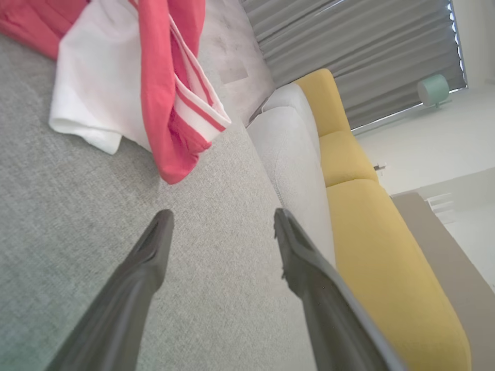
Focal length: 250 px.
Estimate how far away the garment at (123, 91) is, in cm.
13.5
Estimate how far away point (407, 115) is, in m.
3.000
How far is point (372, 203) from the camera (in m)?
1.310
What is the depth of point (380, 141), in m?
2.690
